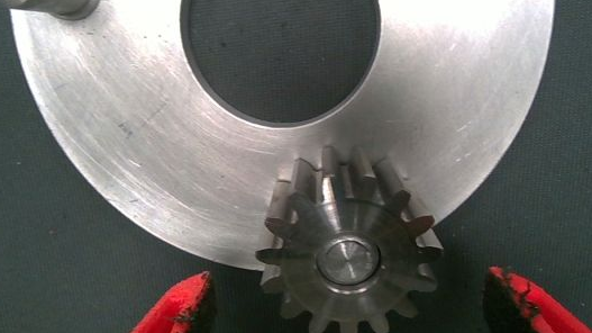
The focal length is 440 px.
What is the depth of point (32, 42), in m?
0.11
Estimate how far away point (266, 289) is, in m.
0.10
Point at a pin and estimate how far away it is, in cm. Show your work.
Location: (348, 260)
Edge pixels: (316, 261), (379, 261)
Size in pixels = 379 − 316 = 63 px
Real size ≈ 1.4 cm
Depth = focal length × real size ÷ size in pixels = 440 × 1.4 ÷ 63 = 9.8 cm
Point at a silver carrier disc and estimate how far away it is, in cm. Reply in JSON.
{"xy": [466, 73], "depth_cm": 11.1}
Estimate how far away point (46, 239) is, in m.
0.13
